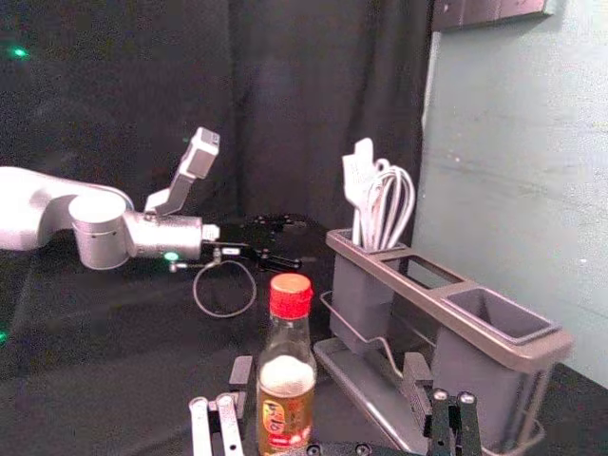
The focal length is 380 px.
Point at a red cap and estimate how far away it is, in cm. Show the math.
Position in the image: (290, 289)
Edges: (291, 274), (291, 318)
Span in the image = 318 - 274 = 44 px
Real span: about 3.3 cm
Distance from the camera = focal length * real span / span in the image = 380 * 3.3 / 44 = 28.5 cm
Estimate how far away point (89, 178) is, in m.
0.797
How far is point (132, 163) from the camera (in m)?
0.817
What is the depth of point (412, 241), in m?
1.071
